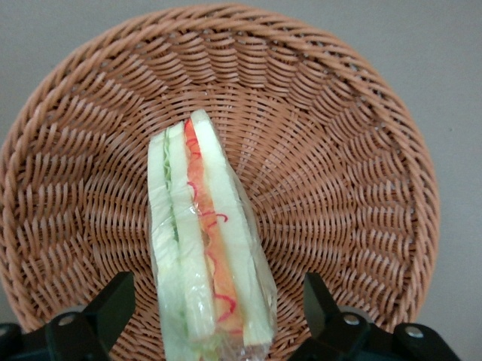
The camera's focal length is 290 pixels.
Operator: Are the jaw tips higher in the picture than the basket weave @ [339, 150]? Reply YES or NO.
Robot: NO
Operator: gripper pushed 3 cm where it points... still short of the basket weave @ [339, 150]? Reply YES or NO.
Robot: YES
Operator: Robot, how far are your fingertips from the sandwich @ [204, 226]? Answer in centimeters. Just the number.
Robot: 3.7
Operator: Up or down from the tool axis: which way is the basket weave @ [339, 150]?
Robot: up
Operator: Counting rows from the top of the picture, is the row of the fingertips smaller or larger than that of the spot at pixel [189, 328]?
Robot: smaller
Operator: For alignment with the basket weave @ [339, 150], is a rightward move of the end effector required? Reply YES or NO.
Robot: YES
